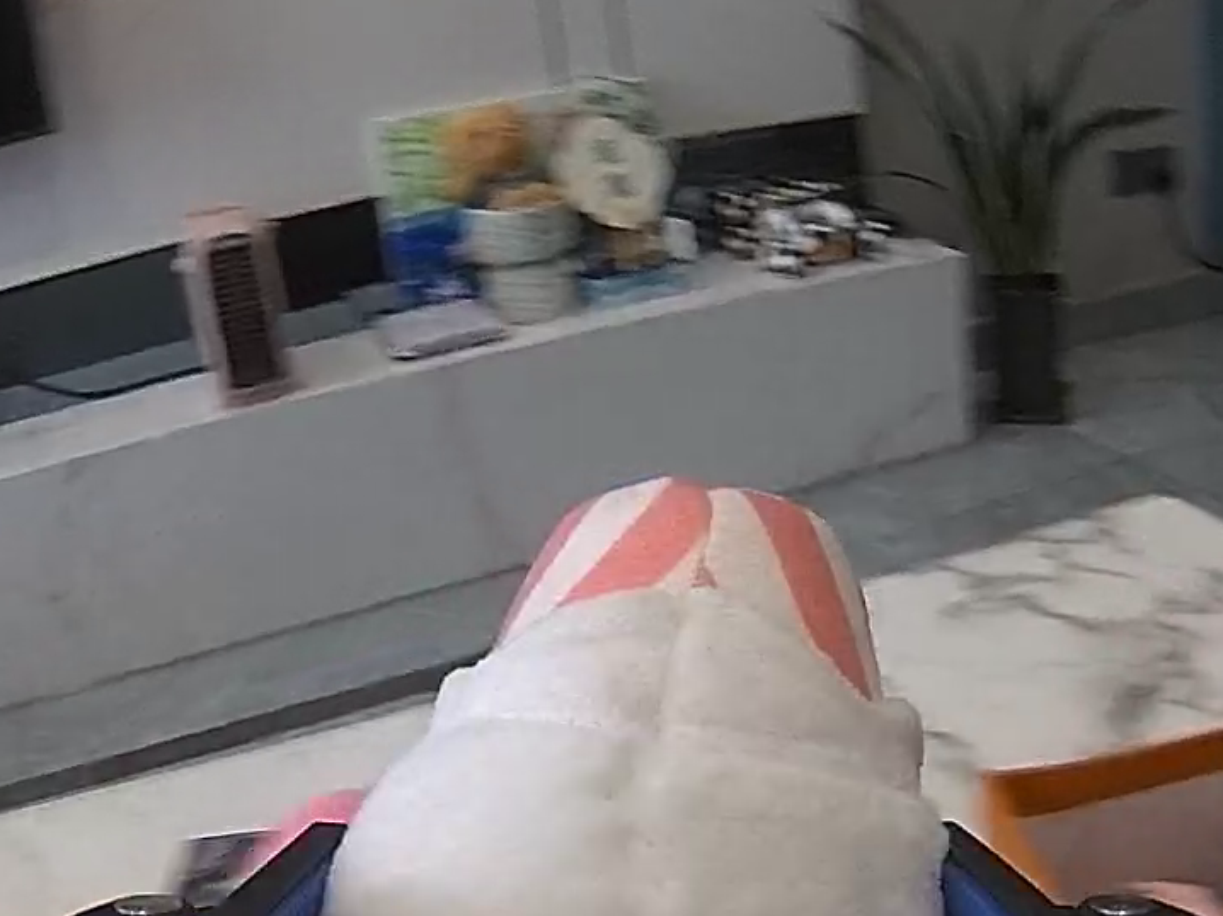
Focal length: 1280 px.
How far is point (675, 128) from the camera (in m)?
1.765
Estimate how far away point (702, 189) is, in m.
1.811
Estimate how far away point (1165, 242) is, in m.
2.177
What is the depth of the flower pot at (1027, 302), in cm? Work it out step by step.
Actual size ~ 22.4 cm
Opposite edges: (1024, 276), (1032, 423)
Apparent size = sqrt((1032 - 1024)**2 + (423 - 276)**2) = 147 px
Depth = focal length * actual size / apparent size = 1280 * 22.4 / 147 = 195.0 cm
